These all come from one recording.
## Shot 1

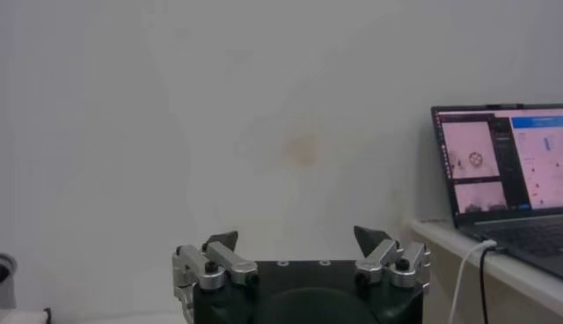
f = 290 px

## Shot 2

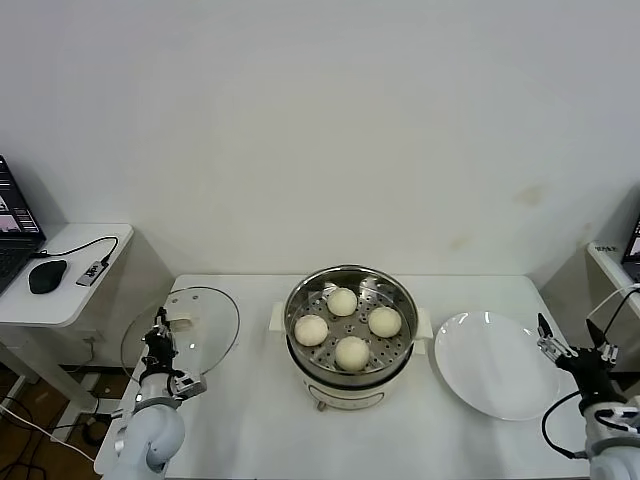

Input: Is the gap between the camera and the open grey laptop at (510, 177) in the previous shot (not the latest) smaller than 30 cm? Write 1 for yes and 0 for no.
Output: 0
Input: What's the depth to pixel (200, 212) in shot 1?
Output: Around 58.5 cm
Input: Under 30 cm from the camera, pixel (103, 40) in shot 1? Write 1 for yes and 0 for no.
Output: 0
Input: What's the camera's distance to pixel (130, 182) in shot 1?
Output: Around 55.9 cm
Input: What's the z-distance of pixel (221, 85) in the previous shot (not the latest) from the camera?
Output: Around 56.6 cm
